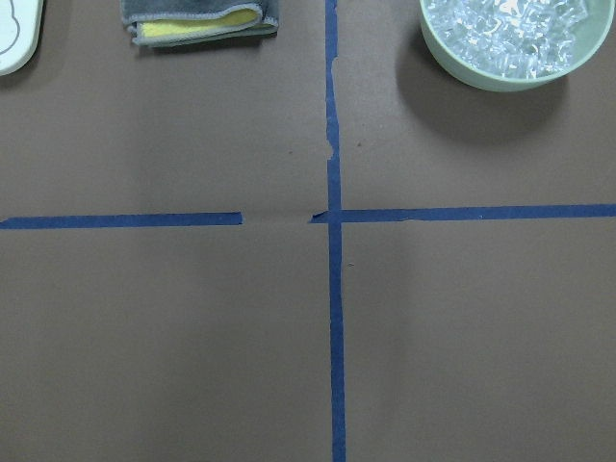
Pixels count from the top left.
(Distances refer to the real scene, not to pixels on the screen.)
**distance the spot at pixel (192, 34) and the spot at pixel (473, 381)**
About 0.342 meters

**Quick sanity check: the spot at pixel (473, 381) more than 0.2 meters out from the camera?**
Yes

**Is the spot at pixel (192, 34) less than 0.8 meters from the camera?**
Yes

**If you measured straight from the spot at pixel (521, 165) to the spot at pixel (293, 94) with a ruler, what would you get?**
About 0.188 meters

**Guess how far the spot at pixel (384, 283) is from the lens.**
About 0.336 meters

